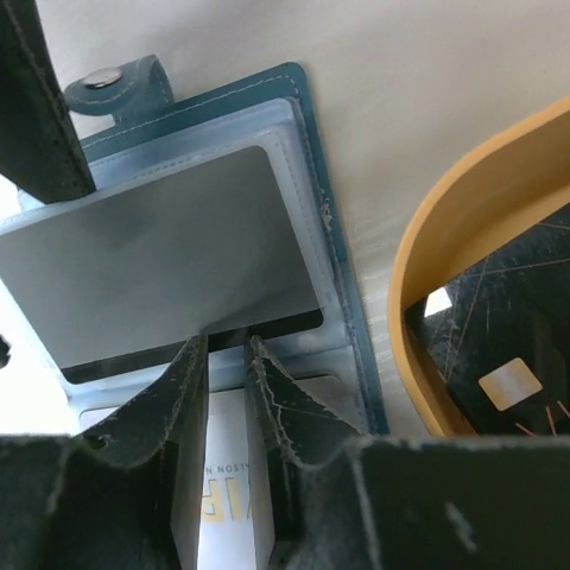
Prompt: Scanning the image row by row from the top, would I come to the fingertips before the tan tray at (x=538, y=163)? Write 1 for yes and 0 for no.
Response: 0

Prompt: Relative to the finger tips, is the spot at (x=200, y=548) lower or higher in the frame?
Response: lower

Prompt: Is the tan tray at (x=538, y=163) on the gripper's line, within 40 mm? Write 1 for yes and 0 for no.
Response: 0

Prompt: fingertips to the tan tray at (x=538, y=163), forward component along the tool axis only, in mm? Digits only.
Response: 7

